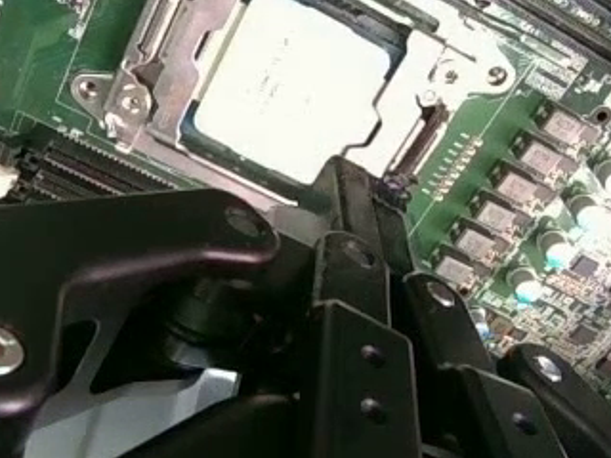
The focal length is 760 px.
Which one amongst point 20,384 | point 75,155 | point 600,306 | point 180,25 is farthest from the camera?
point 600,306

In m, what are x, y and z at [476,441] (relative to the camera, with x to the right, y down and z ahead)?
(0.021, 0.026, 0.091)

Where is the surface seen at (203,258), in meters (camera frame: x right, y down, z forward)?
(-0.014, 0.004, 0.100)

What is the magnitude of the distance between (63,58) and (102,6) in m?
0.02

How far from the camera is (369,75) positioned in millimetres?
194

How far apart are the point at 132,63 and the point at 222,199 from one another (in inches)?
3.83

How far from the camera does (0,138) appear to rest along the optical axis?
195mm

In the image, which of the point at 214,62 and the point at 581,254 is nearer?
the point at 214,62

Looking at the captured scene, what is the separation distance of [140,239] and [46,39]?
0.409ft

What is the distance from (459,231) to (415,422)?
0.461 ft

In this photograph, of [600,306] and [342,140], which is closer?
[342,140]

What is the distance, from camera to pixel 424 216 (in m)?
0.22

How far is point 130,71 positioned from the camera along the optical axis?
0.20 meters

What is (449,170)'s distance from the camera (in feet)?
0.70

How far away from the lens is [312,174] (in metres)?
0.21

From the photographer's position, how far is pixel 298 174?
0.21m

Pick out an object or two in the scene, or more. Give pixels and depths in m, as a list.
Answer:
- silvery square chip (291, 83): 0.194 m

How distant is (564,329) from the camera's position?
0.24 m
